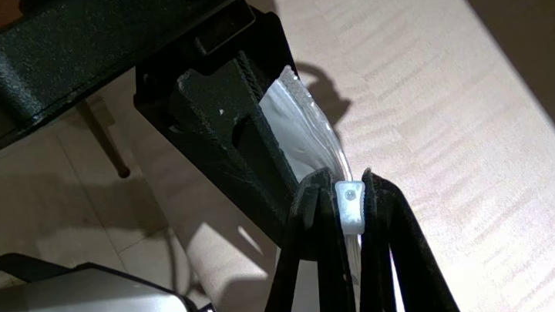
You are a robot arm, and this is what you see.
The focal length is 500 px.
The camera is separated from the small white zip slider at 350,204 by 11.1 cm.
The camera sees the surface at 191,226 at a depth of 26.5 cm.
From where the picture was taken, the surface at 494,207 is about 25.8 cm away.
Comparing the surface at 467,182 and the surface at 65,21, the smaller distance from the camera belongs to the surface at 65,21.
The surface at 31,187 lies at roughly 109.8 cm from the camera.
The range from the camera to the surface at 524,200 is 25.9 cm.
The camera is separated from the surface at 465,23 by 29.2 cm.
